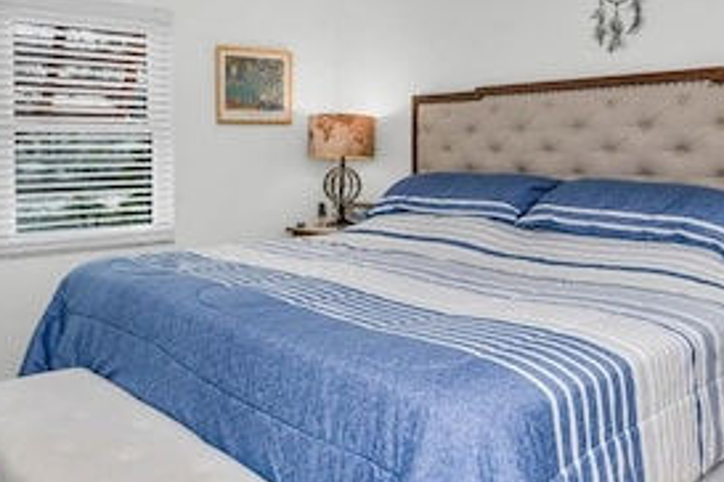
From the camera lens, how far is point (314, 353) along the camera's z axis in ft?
5.21

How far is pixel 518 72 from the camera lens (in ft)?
12.0

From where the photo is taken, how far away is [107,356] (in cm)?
220

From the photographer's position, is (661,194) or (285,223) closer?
(661,194)

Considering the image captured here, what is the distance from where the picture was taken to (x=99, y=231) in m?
3.61

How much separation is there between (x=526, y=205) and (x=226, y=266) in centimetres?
130

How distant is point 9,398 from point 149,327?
41 cm

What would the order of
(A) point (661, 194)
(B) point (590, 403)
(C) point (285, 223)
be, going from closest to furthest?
(B) point (590, 403) < (A) point (661, 194) < (C) point (285, 223)

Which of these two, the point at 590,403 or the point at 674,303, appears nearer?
the point at 590,403

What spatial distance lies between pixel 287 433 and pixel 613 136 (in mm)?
2221

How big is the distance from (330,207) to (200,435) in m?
2.82

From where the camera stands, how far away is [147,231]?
3.74 meters

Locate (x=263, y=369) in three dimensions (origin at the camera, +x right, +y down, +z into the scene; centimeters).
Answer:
(-23, 29, 166)

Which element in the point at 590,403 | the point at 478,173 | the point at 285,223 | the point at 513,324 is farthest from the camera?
the point at 285,223

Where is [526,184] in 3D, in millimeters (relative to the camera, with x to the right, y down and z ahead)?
(664, -241, 3200)

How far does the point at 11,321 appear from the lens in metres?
3.32

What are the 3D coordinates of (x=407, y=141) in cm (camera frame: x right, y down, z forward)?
(23, -56, 420)

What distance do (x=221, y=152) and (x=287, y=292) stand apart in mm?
2095

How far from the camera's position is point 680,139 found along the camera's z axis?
3.07 metres

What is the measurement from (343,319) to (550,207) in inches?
55.3

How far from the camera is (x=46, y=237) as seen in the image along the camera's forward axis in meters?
3.41

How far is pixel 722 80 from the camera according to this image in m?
2.96

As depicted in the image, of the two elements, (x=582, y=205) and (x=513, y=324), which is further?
(x=582, y=205)
